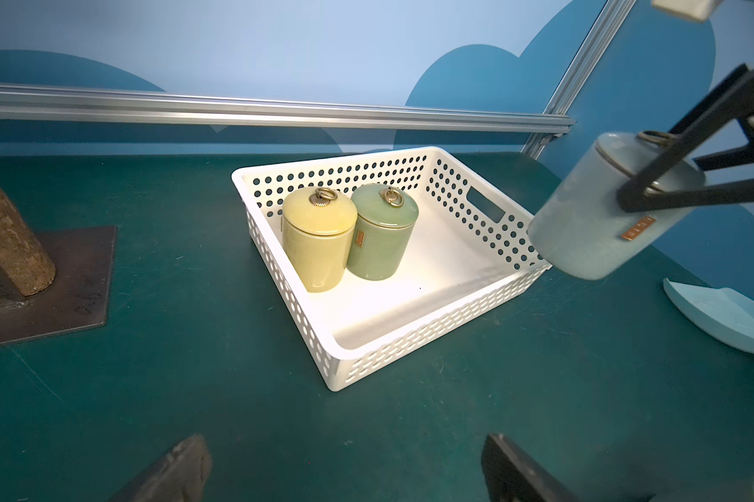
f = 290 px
| Euclidean distance to the green canister seen at 387,207 from fingertips (mm) | 246 |
| the yellow canister seen at 318,212 L/R of the gripper | left |
| the white perforated basket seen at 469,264 depth from viewpoint (mm) | 408 |
| tool tip to the yellow canister seen at 318,212 along axis (mm) | 213 |
